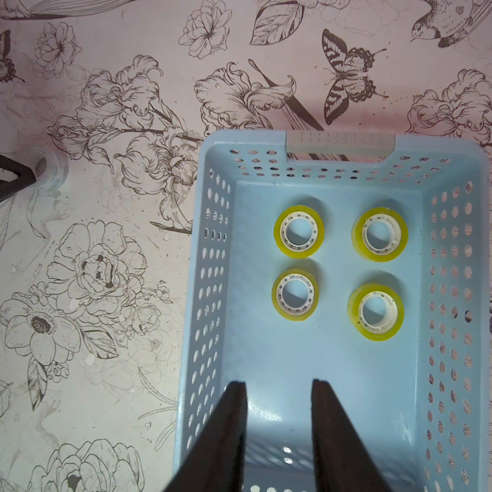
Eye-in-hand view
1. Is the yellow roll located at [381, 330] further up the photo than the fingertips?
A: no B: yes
B: yes
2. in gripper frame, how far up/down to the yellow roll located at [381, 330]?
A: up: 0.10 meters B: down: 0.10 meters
B: down: 0.10 meters
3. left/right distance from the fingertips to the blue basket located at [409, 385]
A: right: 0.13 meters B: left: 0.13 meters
A: right: 0.13 meters
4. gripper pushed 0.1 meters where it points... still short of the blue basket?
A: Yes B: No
A: Yes
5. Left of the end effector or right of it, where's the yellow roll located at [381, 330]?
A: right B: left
A: right
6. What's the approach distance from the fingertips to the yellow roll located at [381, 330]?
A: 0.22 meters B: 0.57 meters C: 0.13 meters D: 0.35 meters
C: 0.13 meters
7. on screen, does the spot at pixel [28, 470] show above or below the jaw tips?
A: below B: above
A: below
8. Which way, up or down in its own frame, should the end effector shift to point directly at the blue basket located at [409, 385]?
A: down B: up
A: down
